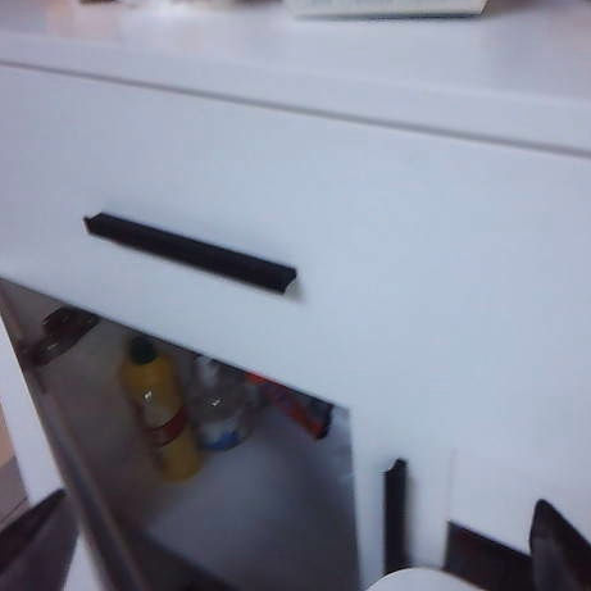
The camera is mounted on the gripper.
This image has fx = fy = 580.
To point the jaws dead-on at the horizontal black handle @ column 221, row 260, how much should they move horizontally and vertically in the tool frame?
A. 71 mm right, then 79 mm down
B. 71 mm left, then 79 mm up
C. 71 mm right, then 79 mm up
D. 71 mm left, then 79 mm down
D

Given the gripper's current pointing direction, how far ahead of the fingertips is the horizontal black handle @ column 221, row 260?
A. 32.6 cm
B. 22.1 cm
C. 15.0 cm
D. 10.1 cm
B

